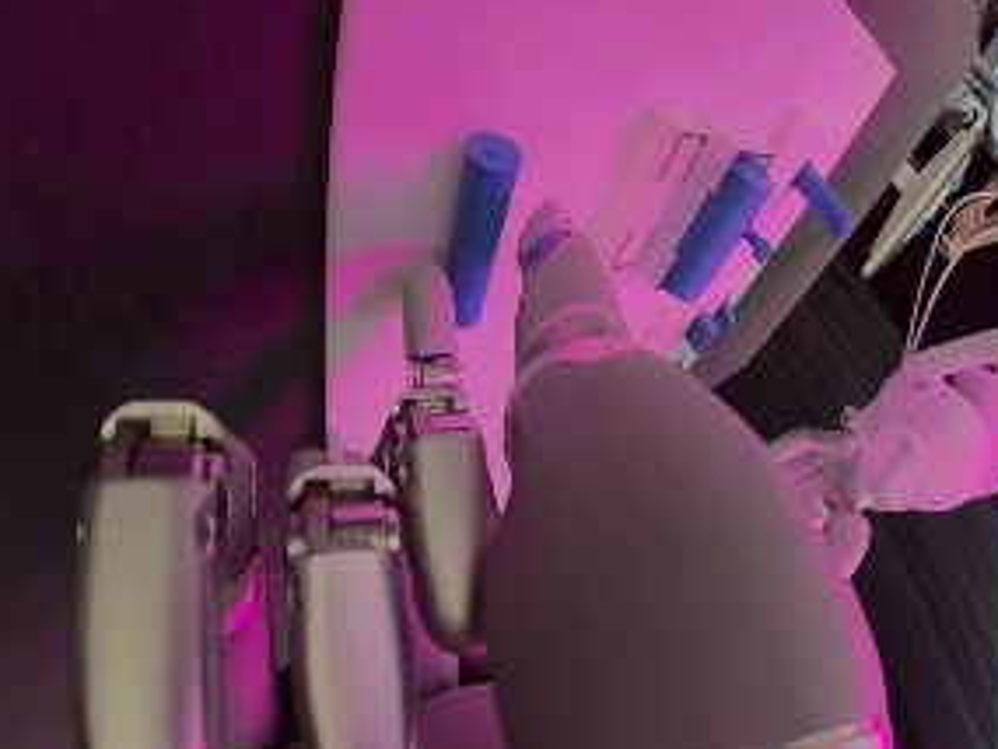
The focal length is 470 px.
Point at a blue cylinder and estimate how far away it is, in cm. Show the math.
Pixel: (726, 215)
Opposite edges: (673, 295), (762, 161)
Size in pixels = sqrt((762 - 673)^2 + (295 - 161)^2) = 161 px
Actual size ≈ 6.2 cm
Distance = focal length * actual size / size in pixels = 470 * 6.2 / 161 = 18.1 cm
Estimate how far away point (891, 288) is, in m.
1.841
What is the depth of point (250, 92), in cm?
7.4
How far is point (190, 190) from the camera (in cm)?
7.9
